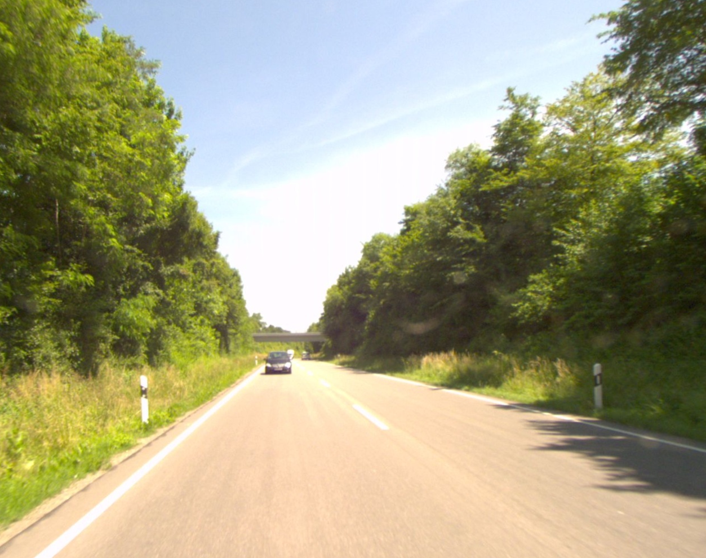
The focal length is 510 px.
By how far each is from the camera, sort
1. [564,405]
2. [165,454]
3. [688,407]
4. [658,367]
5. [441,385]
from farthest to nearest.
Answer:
[441,385] > [658,367] > [564,405] > [688,407] > [165,454]

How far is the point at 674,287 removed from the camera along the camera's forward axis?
61.2 feet

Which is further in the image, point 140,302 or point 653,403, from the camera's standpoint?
point 140,302

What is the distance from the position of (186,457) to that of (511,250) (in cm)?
2874

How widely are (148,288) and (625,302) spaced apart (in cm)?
2062

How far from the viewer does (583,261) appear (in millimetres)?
25351

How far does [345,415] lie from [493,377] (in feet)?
26.9

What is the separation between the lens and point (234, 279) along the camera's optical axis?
5826 centimetres

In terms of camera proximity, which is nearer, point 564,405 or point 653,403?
point 653,403

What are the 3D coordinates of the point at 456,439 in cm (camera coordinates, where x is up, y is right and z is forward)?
(-280, 172, 890)

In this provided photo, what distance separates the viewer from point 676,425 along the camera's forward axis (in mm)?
9654

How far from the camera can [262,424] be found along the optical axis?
11012mm

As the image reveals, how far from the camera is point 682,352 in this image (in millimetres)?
15508

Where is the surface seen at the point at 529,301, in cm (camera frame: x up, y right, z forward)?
(-123, 802, 2545)

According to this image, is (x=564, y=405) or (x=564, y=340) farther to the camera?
(x=564, y=340)

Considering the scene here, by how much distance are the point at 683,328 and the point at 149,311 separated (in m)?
21.4

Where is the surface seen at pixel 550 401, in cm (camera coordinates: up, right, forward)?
(-318, 488, 1351)

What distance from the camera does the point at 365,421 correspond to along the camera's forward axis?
1098 centimetres

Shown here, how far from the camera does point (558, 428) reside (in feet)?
33.0

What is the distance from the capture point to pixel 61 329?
50.7 feet

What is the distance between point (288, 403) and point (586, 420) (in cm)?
785

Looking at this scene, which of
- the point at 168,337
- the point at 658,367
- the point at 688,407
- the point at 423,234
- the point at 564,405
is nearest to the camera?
the point at 688,407

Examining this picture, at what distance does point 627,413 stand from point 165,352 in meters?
23.5
